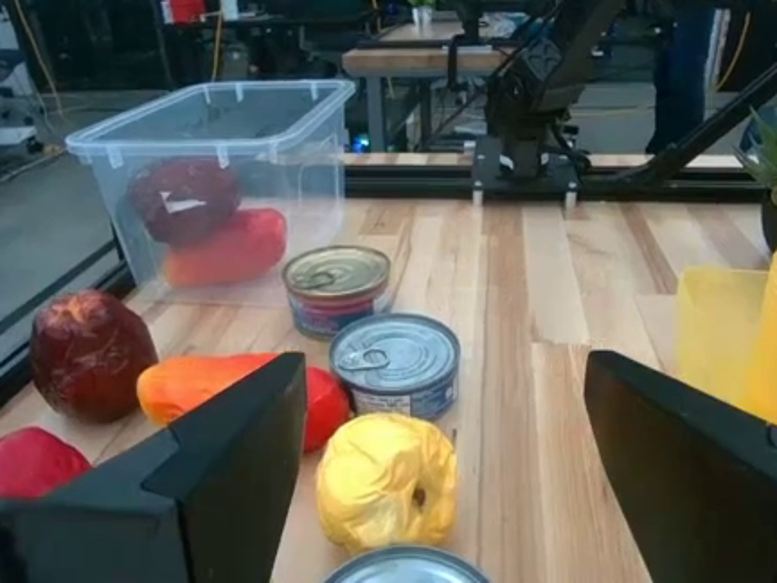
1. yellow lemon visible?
yes
